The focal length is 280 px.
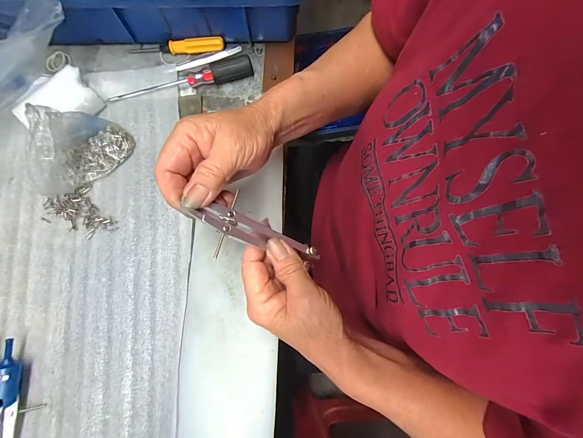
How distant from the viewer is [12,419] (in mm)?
251

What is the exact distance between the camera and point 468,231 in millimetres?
157

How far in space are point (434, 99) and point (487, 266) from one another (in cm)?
10.1

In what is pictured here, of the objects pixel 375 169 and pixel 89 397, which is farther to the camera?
pixel 89 397

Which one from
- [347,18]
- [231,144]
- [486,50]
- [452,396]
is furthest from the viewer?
[347,18]

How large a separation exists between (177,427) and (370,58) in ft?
1.240

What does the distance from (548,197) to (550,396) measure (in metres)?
0.107

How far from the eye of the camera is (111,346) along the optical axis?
0.898 feet

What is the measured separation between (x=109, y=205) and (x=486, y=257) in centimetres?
34.8

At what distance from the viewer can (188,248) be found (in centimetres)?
29.4

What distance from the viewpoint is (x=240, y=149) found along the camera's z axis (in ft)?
0.644

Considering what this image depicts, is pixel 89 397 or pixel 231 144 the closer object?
pixel 231 144

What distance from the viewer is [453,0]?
158 mm

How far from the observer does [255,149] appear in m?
0.207

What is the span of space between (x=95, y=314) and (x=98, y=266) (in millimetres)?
47

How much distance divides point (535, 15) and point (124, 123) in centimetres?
37.2

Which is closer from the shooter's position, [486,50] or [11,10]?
[486,50]

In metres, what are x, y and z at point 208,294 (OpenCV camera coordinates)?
(-0.084, 0.075, 0.282)

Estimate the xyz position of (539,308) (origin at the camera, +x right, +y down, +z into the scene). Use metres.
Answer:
(0.117, 0.042, 0.132)

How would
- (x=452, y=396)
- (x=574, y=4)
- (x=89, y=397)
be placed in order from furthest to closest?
(x=89, y=397) → (x=452, y=396) → (x=574, y=4)

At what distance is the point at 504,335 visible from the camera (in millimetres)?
151

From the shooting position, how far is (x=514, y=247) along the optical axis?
138 mm

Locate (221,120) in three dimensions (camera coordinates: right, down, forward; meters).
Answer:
(-0.050, -0.070, 0.199)
